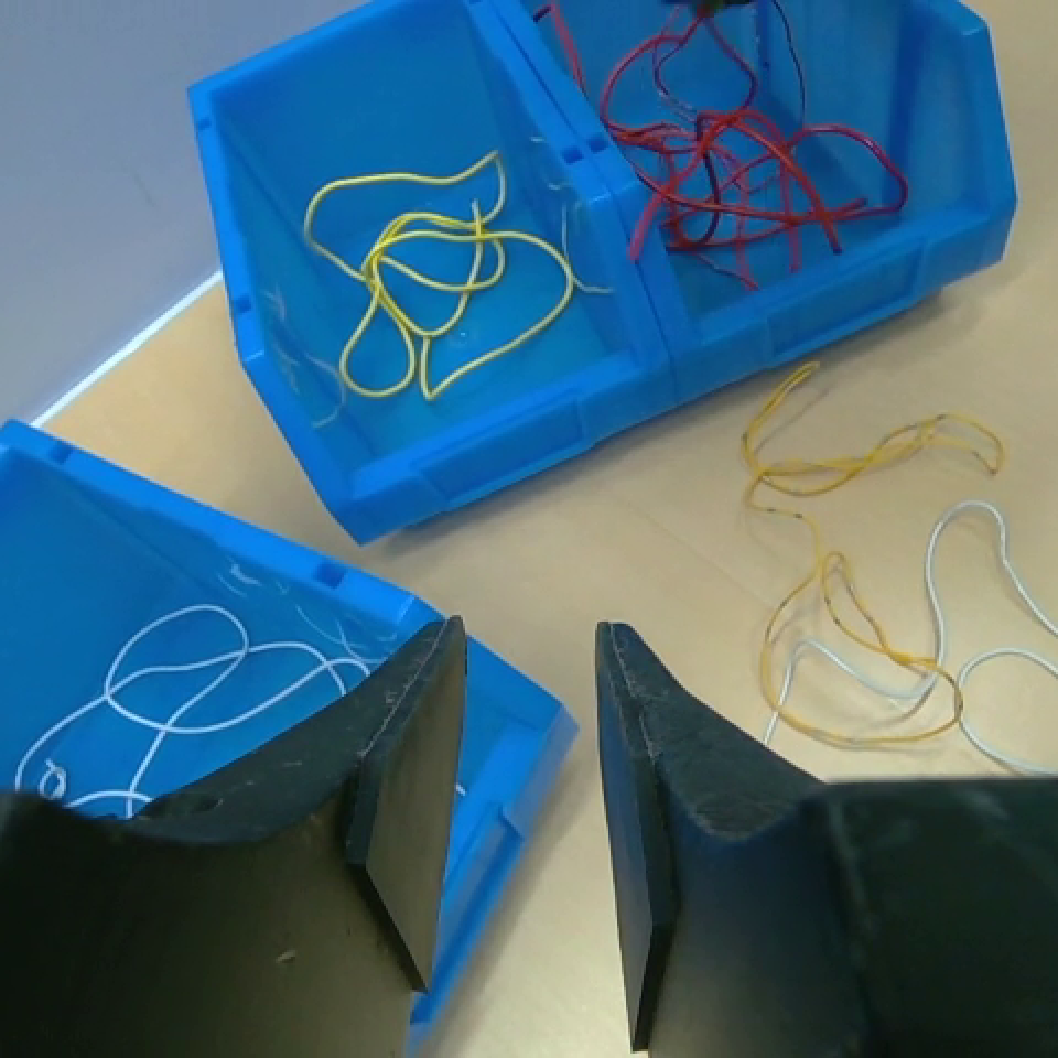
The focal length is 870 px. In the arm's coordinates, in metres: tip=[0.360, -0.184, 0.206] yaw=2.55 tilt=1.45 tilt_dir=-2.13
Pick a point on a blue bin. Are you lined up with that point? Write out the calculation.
Blue bin: at (419, 87)
Where the gripper would land if lowered straight down: (679, 859)
Error right in the image ≈ -0.093 m
Error up in the image ≈ 0.370 m
Image right, in the arm's axes = (cos(yaw), sin(yaw)) = (cos(2.55), sin(2.55)) = (-0.830, 0.558)
Image up, in the arm's axes = (-sin(yaw), cos(yaw)) = (-0.558, -0.830)
Move = error right × image right + error up × image up = -0.093 × (-0.830, 0.558) + 0.370 × (-0.558, -0.830) = (-0.129, -0.359) m
Goal = tip + move = (0.360, -0.184) + (-0.129, -0.359) = (0.231, -0.543) m
Length of the move = √((-0.129)² + (-0.359)²) = 0.381 m
Lined up (within 0.02 m)? 0.381 ≥ 0.02, so no
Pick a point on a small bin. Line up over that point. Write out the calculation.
Small bin: at (900, 71)
Where the gripper would land if lowered straight down: (679, 859)
Error right in the image ≈ 0.128 m
Error up in the image ≈ 0.287 m
Image right, in the arm's axes = (cos(yaw), sin(yaw)) = (cos(2.55), sin(2.55)) = (-0.830, 0.558)
Image up, in the arm's axes = (-sin(yaw), cos(yaw)) = (-0.558, -0.830)
Move = error right × image right + error up × image up = 0.128 × (-0.830, 0.558) + 0.287 × (-0.558, -0.830) = (-0.266, -0.167) m
Goal = tip + move = (0.360, -0.184) + (-0.266, -0.167) = (0.094, -0.351) m
Length of the move = √((-0.266)² + (-0.167)²) = 0.314 m
Lined up already (within 0.02 m)? 0.314 ≥ 0.02, so no
